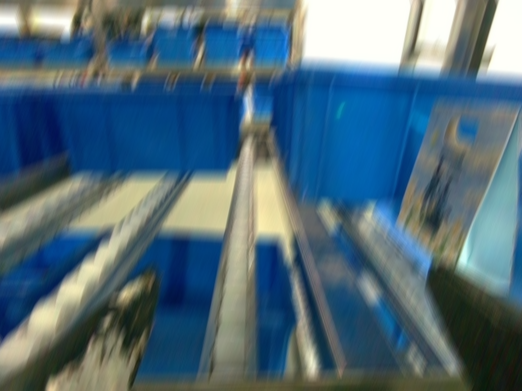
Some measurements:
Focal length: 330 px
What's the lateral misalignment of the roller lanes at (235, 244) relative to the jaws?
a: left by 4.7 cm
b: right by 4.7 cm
a
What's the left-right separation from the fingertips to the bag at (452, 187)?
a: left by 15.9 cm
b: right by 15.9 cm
b
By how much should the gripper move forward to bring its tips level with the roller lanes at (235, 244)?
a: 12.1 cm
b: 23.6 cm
b
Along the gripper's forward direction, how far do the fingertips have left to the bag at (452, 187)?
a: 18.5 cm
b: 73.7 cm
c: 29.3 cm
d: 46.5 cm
a
